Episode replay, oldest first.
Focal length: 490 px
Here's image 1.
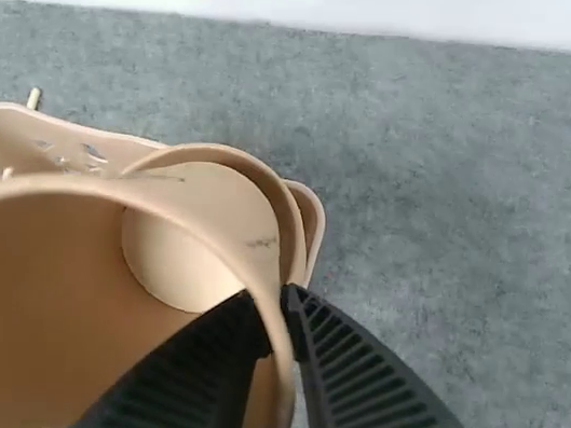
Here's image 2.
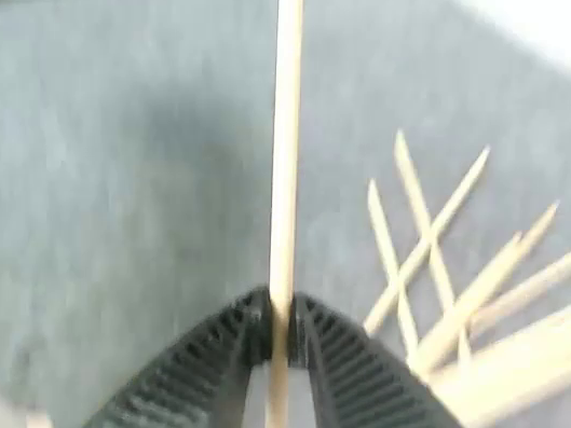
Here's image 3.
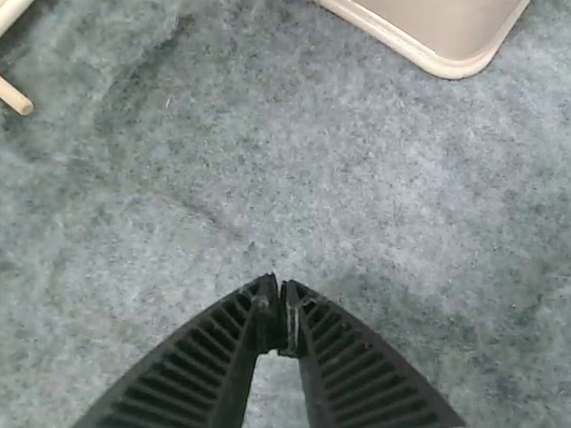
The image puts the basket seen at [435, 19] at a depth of 17 centimeters.
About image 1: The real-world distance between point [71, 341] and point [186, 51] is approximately 30 centimeters.
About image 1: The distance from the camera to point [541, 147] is 38 centimeters.
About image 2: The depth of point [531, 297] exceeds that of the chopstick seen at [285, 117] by 18 centimeters.
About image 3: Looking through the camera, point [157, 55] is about 18 centimeters away.
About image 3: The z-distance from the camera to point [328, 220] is 17 centimeters.
